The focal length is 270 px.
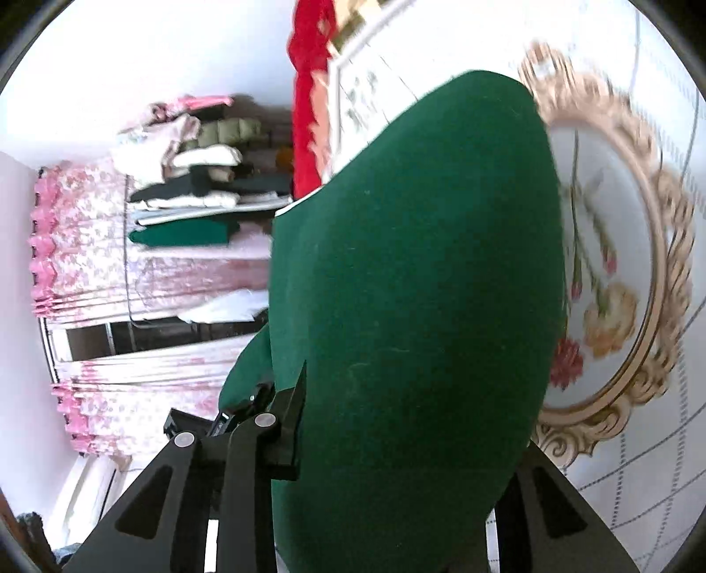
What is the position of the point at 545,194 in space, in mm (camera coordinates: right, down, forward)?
(62, -34, 66)

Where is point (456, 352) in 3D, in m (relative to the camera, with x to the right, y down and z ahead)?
(0.029, 0.016, 0.073)

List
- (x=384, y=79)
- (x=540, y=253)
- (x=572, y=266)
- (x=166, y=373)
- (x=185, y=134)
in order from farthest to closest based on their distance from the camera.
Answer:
(x=166, y=373) > (x=185, y=134) > (x=384, y=79) > (x=572, y=266) > (x=540, y=253)

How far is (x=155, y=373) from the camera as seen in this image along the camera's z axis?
1.65 m

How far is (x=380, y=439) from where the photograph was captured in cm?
7.8

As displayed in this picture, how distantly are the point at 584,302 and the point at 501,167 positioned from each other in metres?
0.09

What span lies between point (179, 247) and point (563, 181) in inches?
71.10

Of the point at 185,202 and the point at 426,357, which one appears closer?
the point at 426,357

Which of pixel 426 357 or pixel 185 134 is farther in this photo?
pixel 185 134

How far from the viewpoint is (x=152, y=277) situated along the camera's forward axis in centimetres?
147.0

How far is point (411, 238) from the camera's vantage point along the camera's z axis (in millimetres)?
85

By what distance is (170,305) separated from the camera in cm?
159.3

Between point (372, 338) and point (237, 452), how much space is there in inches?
2.28

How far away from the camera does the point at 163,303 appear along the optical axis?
5.135 feet

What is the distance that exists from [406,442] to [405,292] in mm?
49

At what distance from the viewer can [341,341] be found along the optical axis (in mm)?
99

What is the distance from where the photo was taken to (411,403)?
0.251ft

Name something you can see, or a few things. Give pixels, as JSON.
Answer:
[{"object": "bed", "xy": [640, 484]}]
